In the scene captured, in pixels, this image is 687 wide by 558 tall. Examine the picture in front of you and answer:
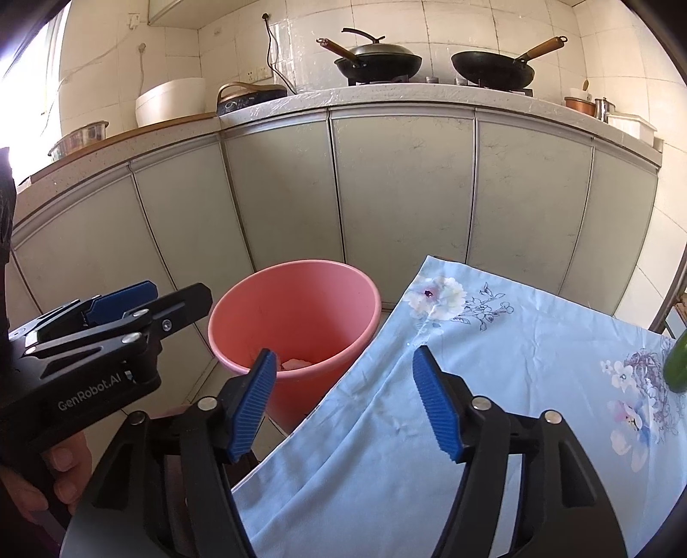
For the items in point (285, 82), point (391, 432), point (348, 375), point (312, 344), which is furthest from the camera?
point (285, 82)

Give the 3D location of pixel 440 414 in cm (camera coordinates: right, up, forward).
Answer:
(3.4, -4.6, 8.0)

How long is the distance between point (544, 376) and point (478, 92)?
25.23 inches

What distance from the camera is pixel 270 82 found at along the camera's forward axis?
1.022 meters

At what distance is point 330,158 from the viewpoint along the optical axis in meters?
0.695

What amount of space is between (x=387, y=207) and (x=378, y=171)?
109 millimetres

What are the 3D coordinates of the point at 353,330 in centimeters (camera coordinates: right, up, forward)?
(1.4, -7.8, 43.0)

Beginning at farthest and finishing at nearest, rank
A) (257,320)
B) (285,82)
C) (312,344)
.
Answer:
(285,82) → (312,344) → (257,320)

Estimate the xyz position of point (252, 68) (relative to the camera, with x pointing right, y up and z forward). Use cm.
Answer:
(-48.4, 112.7, 98.2)

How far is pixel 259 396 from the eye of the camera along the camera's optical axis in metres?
0.089

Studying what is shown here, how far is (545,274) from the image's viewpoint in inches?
27.63

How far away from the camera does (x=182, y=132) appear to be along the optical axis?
542 mm

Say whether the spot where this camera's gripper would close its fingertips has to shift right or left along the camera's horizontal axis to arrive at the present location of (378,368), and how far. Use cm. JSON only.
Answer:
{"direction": "right", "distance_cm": 3.1}

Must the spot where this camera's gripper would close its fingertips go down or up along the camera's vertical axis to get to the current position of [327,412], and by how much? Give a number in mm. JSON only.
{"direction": "down", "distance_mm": 74}

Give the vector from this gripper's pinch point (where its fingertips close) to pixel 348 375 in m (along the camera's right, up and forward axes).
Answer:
(0.003, -0.050, 0.108)

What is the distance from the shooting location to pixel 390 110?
573 millimetres

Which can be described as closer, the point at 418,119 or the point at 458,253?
the point at 418,119

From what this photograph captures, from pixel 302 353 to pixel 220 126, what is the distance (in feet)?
2.434

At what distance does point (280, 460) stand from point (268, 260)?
2.856 feet

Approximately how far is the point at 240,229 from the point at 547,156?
1031mm

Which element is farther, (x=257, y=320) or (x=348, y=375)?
(x=257, y=320)

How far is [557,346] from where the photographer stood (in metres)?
0.227

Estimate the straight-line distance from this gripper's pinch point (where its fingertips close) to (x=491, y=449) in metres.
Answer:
0.086

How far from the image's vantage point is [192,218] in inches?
26.36

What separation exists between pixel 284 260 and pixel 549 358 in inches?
34.59

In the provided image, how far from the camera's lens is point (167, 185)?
21.90 inches

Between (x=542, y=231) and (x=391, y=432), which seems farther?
(x=542, y=231)
